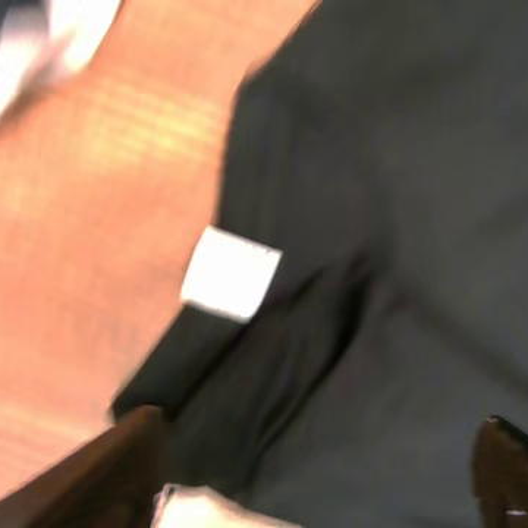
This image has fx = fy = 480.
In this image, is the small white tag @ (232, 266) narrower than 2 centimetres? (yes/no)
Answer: No
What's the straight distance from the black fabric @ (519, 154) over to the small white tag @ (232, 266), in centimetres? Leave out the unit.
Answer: 14.5
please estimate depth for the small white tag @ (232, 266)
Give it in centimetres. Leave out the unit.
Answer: 22.6
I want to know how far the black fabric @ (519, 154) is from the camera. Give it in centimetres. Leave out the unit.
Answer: 22.3
